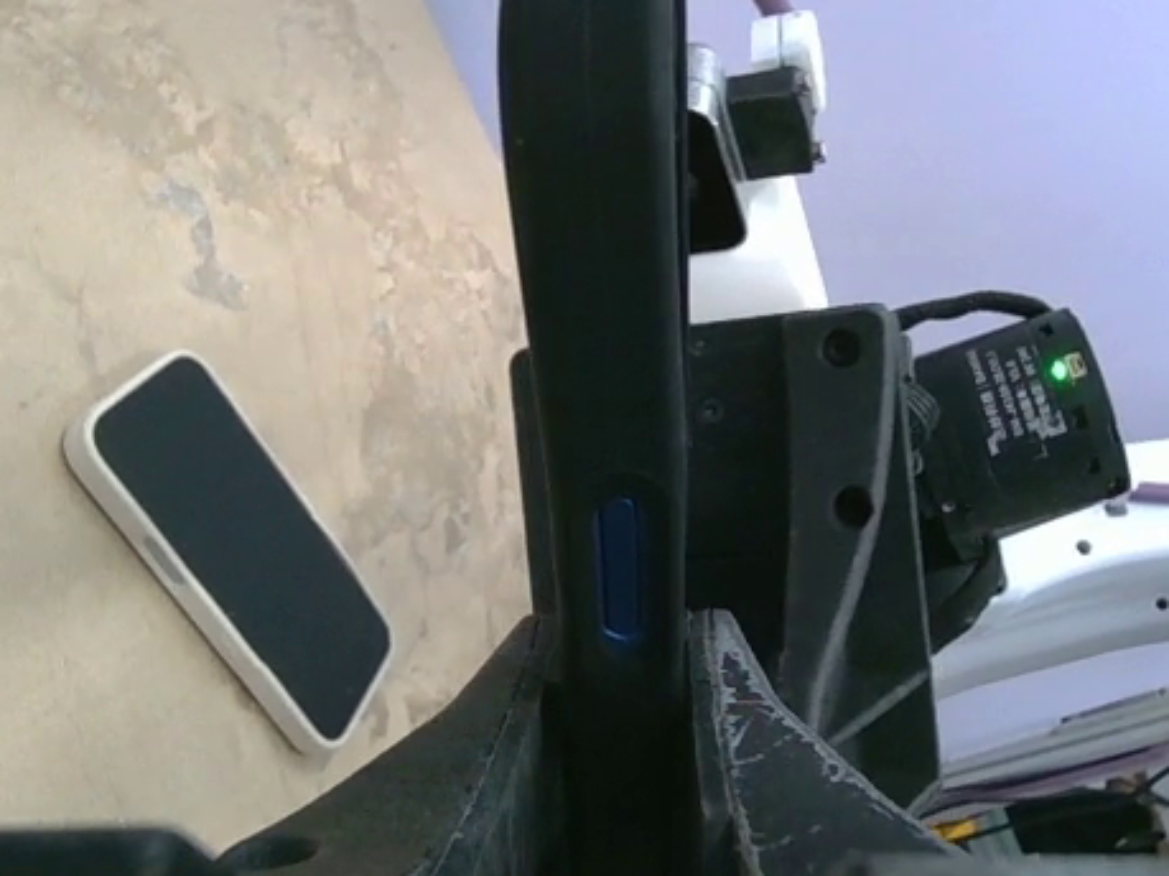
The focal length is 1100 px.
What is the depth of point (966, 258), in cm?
75.7
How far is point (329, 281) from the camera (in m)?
0.530
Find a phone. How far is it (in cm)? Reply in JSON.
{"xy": [169, 457], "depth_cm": 37.9}
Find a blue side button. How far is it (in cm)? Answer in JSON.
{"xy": [617, 520], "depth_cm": 9.5}
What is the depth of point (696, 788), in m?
0.089
